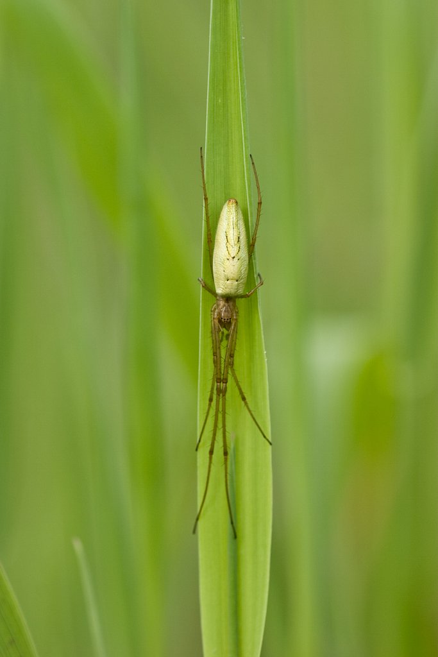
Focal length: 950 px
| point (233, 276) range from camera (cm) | 8 |
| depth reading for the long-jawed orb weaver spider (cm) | 8 |
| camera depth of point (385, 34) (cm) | 9 |
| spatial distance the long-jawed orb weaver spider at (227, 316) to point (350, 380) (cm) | 2 |
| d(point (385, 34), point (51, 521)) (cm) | 6 |
